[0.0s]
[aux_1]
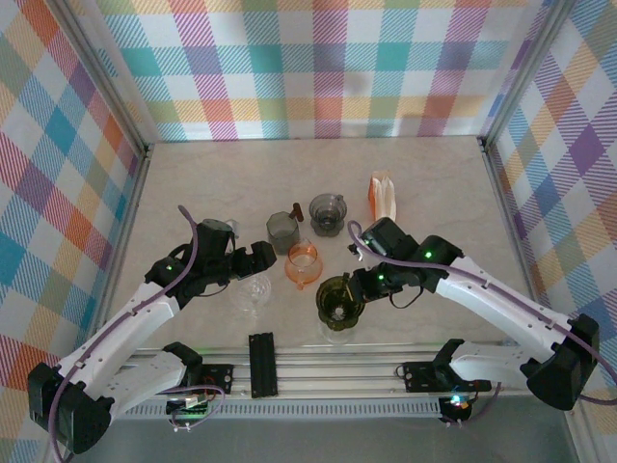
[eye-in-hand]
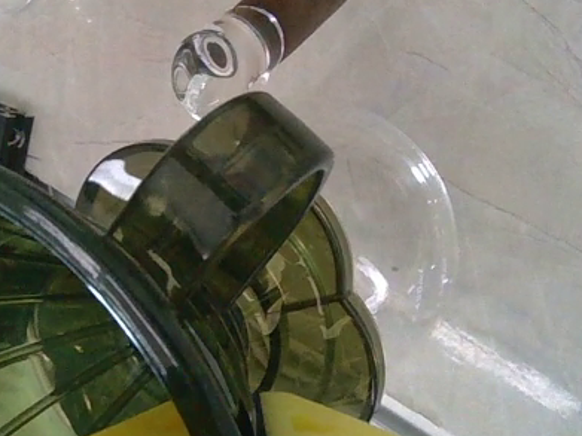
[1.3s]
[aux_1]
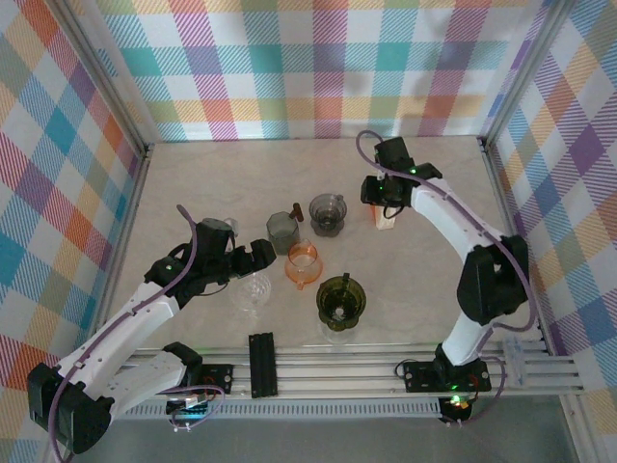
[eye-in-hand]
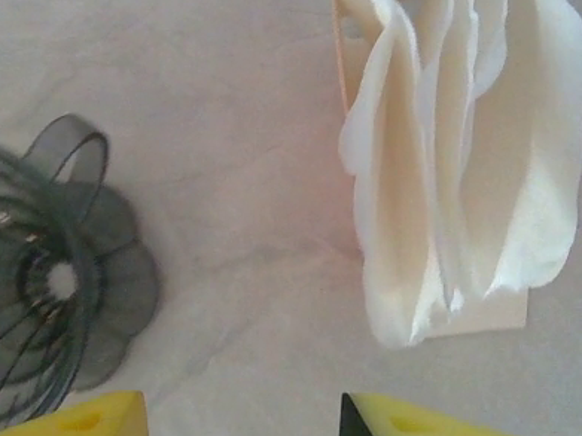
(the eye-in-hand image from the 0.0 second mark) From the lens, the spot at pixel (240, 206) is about 7 centimeters away.
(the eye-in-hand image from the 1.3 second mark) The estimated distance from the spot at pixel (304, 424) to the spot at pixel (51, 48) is 20 centimeters.
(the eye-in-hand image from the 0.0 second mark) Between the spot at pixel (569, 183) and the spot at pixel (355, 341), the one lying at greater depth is the spot at pixel (569, 183).
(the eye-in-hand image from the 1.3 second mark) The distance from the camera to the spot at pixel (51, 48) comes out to 26 centimeters.
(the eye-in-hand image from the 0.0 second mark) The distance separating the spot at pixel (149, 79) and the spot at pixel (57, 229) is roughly 22 centimeters.
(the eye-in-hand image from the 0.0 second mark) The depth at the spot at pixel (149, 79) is 27 centimeters.
